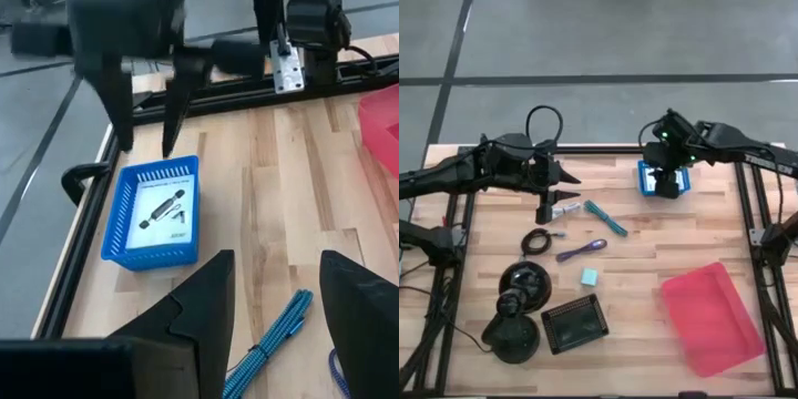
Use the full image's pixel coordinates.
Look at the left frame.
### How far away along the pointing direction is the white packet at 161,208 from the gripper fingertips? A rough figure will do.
0.36 meters.

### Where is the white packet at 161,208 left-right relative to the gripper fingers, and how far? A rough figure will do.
Left 0.13 meters.

